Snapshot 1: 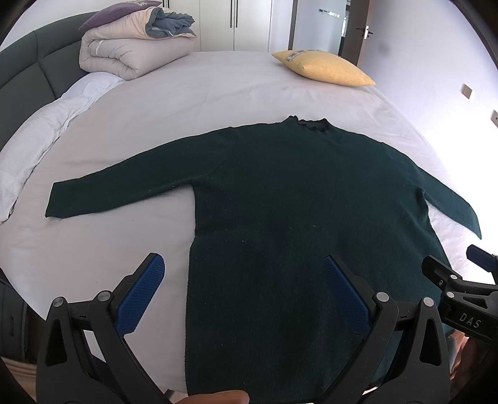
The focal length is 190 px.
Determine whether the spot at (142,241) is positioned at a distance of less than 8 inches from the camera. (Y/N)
N
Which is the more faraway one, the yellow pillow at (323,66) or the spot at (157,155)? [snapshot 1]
yellow pillow at (323,66)
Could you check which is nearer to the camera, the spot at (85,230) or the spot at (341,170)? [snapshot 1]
spot at (85,230)
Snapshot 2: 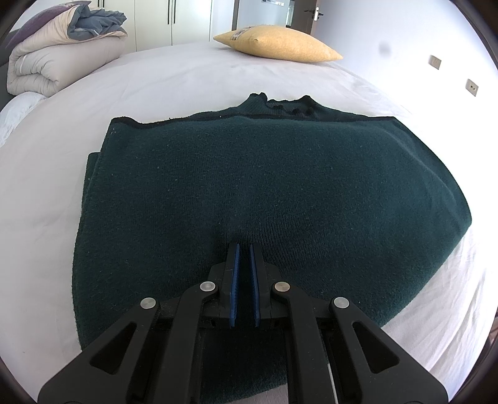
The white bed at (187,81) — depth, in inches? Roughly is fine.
15
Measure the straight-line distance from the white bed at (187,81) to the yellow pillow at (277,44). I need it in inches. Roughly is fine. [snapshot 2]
16
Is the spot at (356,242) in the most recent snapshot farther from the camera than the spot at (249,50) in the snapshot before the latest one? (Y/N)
N
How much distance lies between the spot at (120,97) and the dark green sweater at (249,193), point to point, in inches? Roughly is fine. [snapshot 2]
17
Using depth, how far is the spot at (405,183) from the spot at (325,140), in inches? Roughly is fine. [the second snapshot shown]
5
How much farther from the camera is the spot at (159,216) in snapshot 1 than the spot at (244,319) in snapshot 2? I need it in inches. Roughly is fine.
8
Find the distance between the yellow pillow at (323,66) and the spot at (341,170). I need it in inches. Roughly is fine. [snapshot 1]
31
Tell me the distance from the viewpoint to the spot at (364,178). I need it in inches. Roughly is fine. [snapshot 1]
14
